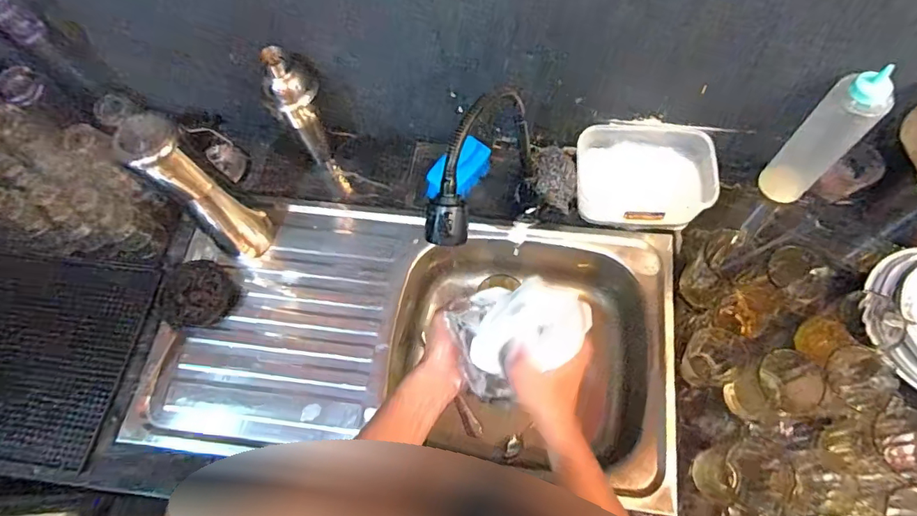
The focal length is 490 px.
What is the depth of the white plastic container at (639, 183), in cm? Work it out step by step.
Edge pixels: (576, 176), (719, 176)
Real span ≈ 22.0 cm
Apparent span = 719 − 576 = 143 px
Distance from the camera = focal length × real span ÷ apparent span = 490 × 22.0 ÷ 143 = 75.4 cm
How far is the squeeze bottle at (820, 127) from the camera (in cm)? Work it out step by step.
Edge pixels: (764, 195), (895, 65)
Real span ≈ 25.6 cm
Apparent span = √((895 − 764)² + (195 − 65)²) = 185 px
Distance from the camera = focal length × real span ÷ apparent span = 490 × 25.6 ÷ 185 = 67.8 cm
